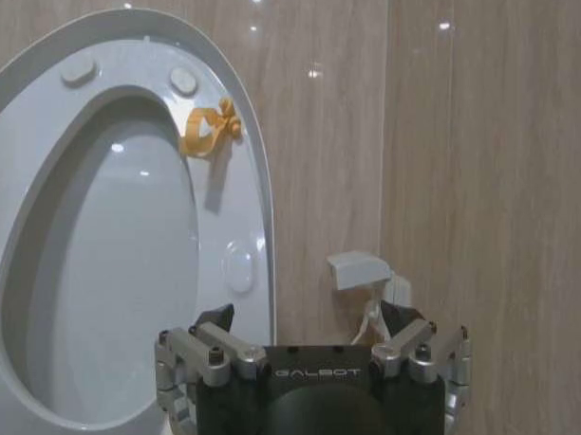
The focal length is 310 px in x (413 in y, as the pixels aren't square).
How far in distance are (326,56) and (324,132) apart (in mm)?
139

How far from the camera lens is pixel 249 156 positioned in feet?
1.285

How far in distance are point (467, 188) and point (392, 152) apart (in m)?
0.239

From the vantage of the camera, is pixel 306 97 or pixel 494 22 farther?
pixel 306 97

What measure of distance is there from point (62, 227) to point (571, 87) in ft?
2.009

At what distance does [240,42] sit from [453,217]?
52.3 centimetres

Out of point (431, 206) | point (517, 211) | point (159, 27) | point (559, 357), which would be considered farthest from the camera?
point (431, 206)

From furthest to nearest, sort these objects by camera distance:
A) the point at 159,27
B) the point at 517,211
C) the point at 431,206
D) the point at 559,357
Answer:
the point at 431,206 → the point at 159,27 → the point at 517,211 → the point at 559,357

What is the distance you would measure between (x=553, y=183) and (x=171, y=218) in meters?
0.474

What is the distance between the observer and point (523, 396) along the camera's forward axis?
37.6 cm

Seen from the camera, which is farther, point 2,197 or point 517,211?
point 517,211

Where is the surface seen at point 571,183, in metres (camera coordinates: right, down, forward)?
(0.313, -0.028, 0.333)

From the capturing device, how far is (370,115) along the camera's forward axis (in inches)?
28.50

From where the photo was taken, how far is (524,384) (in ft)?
1.237

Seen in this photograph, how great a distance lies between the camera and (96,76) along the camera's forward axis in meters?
0.393

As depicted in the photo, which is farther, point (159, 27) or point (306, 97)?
point (306, 97)

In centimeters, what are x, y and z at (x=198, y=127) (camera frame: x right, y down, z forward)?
(-10.6, -7.9, 36.1)

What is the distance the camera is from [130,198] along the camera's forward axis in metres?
0.407

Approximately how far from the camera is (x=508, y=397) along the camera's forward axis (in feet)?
1.306

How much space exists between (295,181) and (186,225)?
0.319 m

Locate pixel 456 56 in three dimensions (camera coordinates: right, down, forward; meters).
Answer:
(0.303, -0.221, 0.553)

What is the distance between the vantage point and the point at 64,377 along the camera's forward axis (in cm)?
35.2

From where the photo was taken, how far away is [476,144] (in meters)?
0.489
